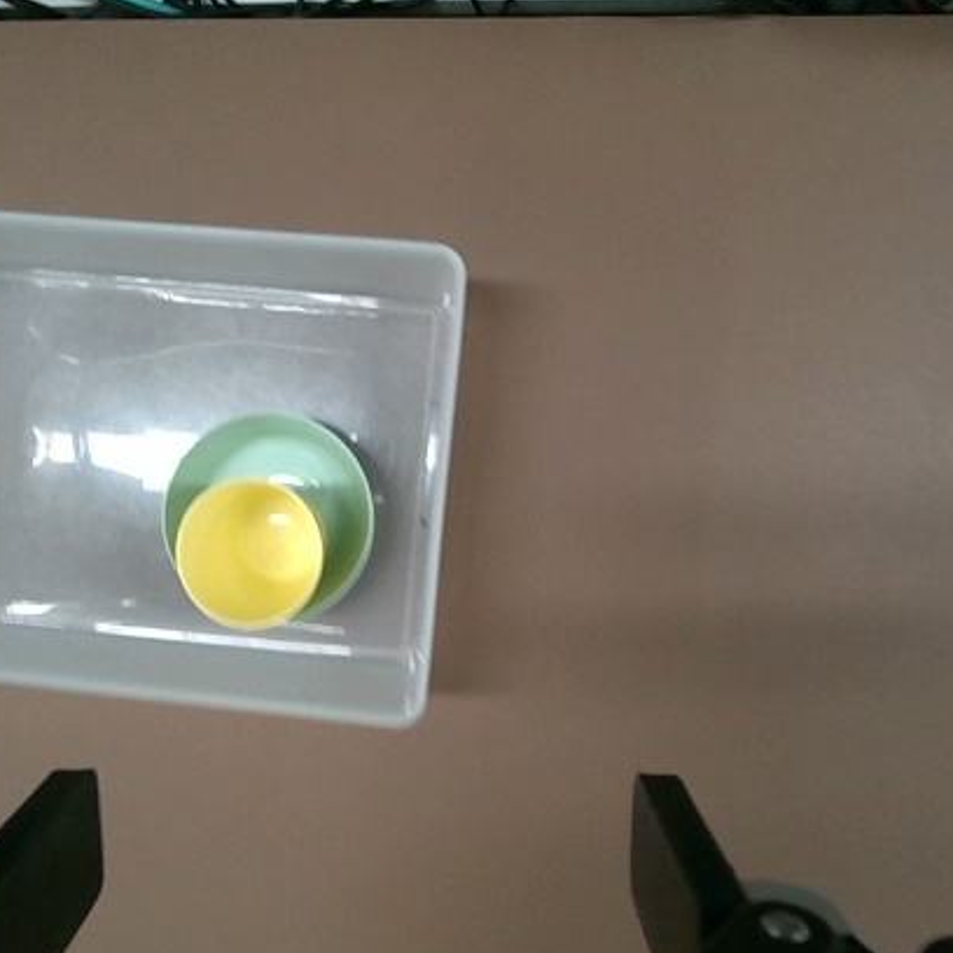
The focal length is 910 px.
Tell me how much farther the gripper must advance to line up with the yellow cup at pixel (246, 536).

Roughly 12.1 in ahead of the tips.

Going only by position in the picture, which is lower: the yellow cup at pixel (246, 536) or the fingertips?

The fingertips are lower in the picture.

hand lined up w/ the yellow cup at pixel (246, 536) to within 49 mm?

No.

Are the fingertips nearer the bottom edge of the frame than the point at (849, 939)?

No.

